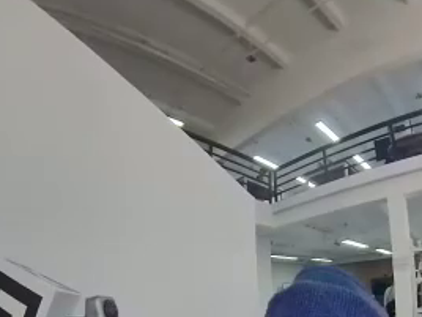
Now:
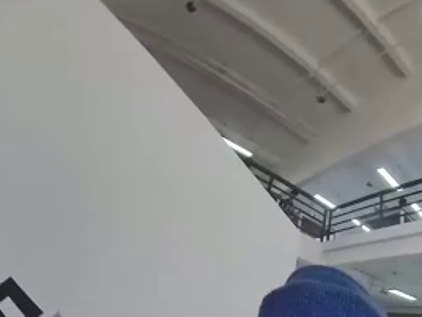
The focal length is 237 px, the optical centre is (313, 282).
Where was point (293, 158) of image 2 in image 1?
[227, 121]
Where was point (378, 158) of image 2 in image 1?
[315, 112]
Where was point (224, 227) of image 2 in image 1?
[182, 205]
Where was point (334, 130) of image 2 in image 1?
[267, 88]
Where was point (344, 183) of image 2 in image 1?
[282, 141]
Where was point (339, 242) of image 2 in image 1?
[287, 201]
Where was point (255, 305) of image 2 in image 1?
[226, 274]
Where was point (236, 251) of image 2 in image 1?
[198, 226]
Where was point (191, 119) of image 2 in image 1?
[130, 99]
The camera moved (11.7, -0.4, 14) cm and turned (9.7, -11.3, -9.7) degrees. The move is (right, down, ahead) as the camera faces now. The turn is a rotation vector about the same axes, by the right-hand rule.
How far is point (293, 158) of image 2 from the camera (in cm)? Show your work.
Match in image 1: (227, 121)
Lens distortion: too large to triangulate
Depth by eye ≈ 634.8 cm
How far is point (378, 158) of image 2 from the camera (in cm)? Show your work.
Match in image 1: (315, 112)
Lens distortion: too large to triangulate
Depth by eye ≈ 565.3 cm
